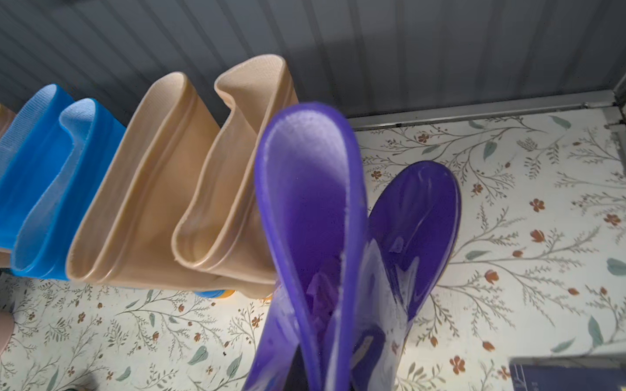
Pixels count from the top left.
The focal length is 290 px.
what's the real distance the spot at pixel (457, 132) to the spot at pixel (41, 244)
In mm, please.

~496 millimeters.

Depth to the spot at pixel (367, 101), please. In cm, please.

~50.7 centimeters.

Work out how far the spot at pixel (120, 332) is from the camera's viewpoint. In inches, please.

~19.4 inches.

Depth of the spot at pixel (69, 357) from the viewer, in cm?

~50.5 centimeters.

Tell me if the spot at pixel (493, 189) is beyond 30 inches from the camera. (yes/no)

No.

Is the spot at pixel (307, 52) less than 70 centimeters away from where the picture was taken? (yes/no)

Yes.

